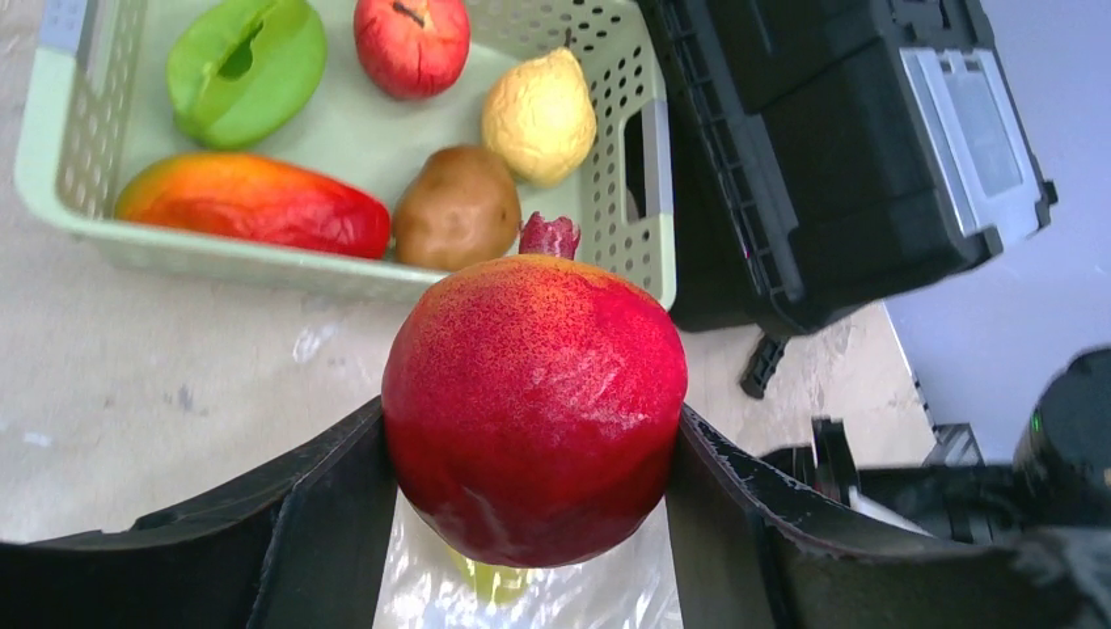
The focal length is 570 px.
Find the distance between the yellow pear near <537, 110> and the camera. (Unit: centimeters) around 33.4 cm
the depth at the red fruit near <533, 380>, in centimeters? around 10.6 cm
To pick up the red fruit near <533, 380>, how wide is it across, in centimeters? around 6.3 cm
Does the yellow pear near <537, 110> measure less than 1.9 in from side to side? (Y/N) N
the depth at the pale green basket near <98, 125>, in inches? around 9.0 in
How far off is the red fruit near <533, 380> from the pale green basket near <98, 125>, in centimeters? around 24.1 cm
